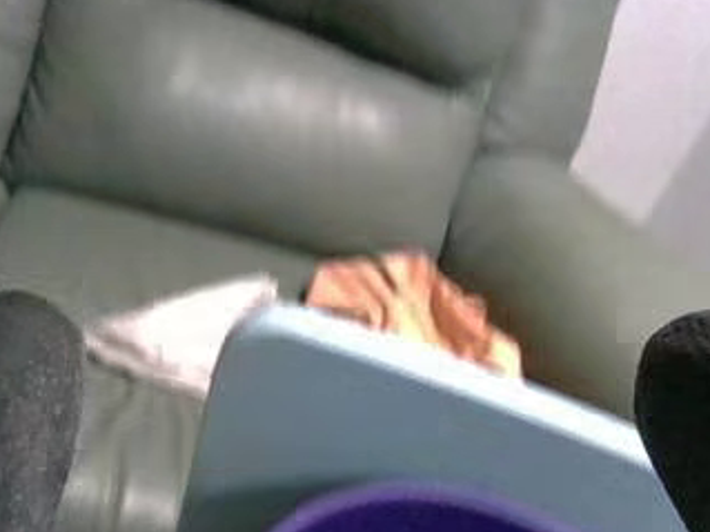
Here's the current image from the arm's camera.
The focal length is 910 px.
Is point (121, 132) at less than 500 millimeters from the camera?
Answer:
Nope
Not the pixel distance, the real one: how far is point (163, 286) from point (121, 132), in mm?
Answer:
194
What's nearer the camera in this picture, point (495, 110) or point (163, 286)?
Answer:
point (163, 286)
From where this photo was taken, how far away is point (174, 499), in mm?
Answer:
607
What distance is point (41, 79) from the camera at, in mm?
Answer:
918
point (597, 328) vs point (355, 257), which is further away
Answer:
point (355, 257)
